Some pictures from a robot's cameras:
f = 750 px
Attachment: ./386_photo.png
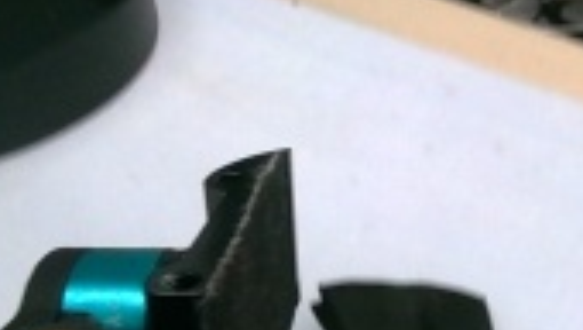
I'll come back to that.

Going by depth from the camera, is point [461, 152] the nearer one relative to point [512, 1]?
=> yes
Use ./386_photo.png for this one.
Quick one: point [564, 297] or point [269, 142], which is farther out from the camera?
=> point [269, 142]
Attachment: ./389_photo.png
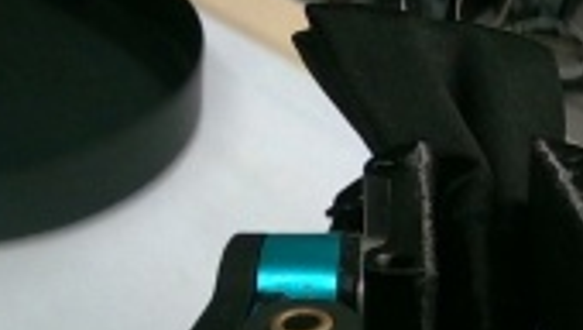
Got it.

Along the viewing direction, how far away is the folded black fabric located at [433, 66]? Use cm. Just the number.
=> 12.8
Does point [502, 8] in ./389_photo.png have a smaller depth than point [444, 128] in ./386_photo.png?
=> no
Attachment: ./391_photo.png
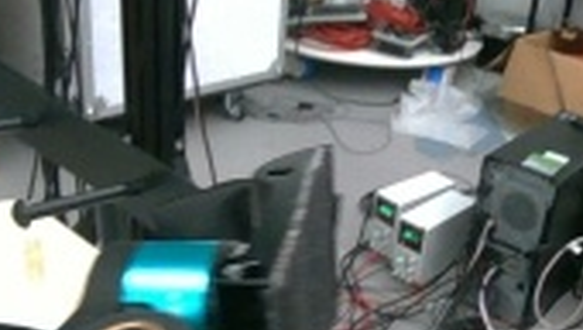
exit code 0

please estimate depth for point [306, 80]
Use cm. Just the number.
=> 289.4
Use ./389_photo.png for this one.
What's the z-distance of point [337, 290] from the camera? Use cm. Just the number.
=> 8.0
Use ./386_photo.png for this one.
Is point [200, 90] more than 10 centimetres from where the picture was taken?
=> yes
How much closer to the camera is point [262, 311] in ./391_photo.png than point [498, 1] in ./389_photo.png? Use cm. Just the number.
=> 154.8
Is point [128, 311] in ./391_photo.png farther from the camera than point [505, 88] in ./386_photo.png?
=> no
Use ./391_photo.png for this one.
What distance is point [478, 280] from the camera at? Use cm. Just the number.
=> 155.9
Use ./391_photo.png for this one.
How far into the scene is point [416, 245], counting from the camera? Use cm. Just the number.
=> 164.0
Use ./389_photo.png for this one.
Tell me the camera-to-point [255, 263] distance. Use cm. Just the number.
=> 8.4
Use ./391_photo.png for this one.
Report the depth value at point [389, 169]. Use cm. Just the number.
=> 223.2
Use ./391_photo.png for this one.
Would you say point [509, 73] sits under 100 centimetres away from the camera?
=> no
